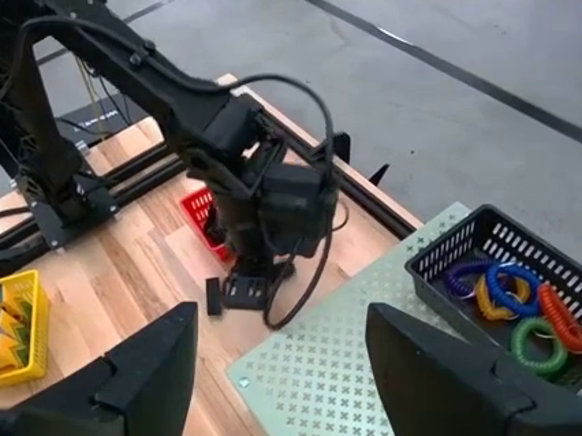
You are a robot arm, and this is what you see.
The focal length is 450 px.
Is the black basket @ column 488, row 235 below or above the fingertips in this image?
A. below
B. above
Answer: B
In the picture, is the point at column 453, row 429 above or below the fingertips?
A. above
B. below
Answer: B
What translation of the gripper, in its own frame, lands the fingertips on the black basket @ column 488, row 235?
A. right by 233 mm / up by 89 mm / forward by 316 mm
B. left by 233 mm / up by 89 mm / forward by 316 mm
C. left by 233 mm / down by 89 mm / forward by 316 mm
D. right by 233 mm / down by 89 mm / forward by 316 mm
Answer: D
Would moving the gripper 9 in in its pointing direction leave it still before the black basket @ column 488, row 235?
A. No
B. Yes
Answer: B
